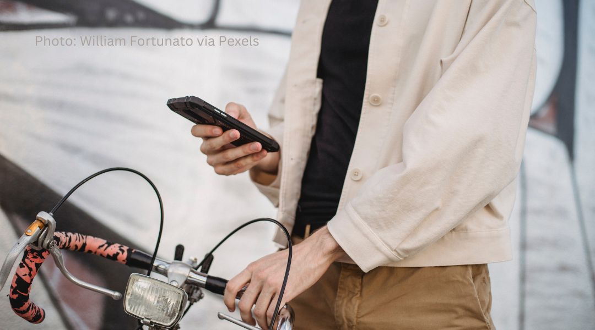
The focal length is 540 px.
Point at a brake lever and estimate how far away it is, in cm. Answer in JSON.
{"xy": [74, 279], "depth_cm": 69.9}
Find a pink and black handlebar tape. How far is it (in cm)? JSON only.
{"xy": [68, 245], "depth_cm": 71.1}
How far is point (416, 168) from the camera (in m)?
0.648
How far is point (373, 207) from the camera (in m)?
0.662
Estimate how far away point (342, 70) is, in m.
0.880
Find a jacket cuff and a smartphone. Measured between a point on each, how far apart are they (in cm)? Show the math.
Jacket cuff: pixel (360, 240), depth ≈ 66.6 cm
Smartphone: pixel (220, 120), depth ≈ 74.1 cm
Difference in the image plane ≈ 24.1 cm
Depth difference = 74.1 − 66.6 = 7.5 cm
Total distance = √(difference in the image plane² + depth difference²) = √(24.1² + 7.5²) = 25.2 cm
